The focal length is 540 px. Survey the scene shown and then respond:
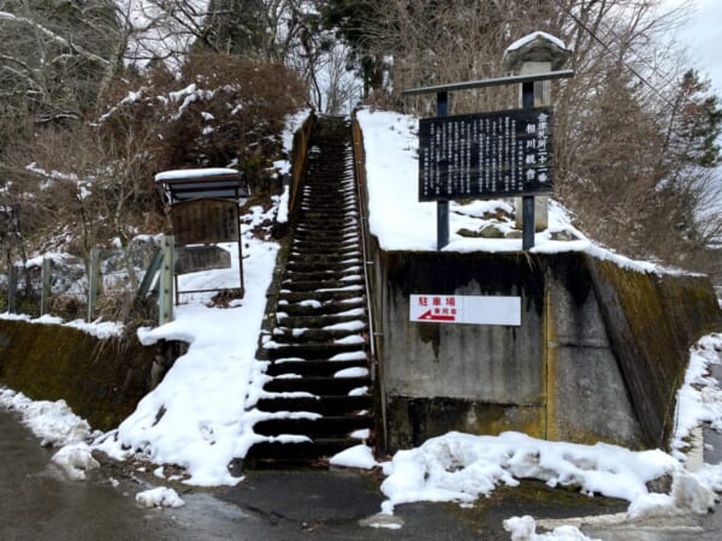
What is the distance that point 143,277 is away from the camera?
788 cm

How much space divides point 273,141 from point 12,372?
8.07 m

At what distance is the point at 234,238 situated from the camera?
27.8ft

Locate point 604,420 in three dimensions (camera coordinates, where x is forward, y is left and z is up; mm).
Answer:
(5039, -2293, -1410)

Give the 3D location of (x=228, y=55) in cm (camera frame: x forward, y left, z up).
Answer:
(1512, 376, 607)

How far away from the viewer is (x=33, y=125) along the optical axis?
1712 centimetres

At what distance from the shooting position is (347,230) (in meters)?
10.8

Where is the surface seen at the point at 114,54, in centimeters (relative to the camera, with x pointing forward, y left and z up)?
(1892, 870, 763)

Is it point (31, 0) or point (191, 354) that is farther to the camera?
point (31, 0)

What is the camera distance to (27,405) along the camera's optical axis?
8.51m

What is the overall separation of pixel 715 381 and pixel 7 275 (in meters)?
14.3

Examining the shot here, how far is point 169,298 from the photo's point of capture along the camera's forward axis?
291 inches

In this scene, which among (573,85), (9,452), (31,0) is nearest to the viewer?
(9,452)

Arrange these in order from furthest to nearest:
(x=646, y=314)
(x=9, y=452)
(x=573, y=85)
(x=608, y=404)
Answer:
(x=573, y=85) → (x=646, y=314) → (x=9, y=452) → (x=608, y=404)

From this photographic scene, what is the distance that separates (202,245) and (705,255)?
56.5ft

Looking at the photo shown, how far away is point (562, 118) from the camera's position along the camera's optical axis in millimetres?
12312

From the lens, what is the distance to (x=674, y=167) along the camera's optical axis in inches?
651

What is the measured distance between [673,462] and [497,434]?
4.98ft

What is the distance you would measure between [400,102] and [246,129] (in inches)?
302

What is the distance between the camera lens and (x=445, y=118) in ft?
19.0

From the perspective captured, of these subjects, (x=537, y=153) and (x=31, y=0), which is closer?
(x=537, y=153)

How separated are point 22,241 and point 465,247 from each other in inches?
485

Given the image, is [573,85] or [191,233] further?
[573,85]
